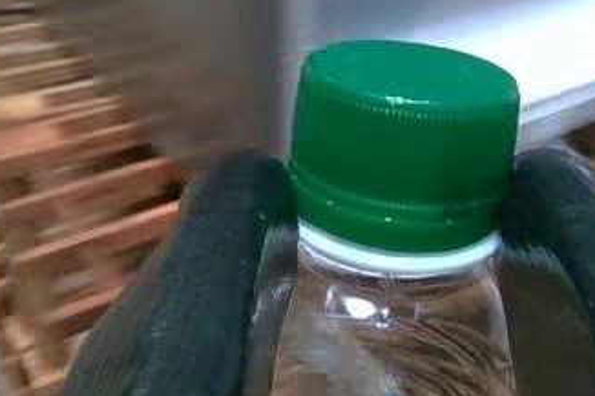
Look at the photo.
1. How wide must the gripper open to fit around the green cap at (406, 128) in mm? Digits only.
27
